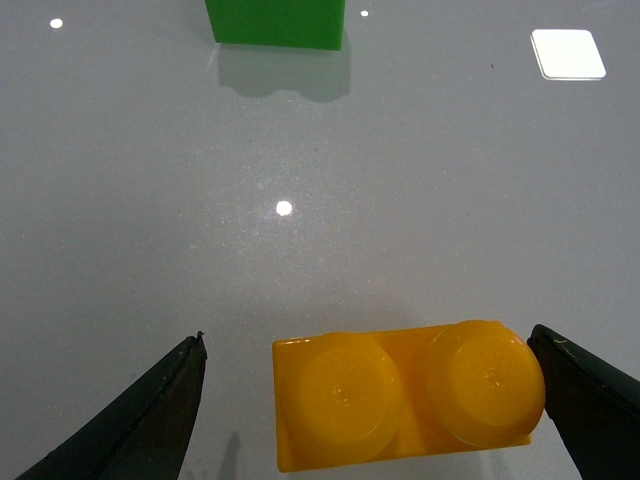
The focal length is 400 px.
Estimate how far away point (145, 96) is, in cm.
18.9
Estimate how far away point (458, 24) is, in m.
0.217
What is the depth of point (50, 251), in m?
0.158
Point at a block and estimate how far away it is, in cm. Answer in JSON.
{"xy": [458, 387], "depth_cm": 8.2}
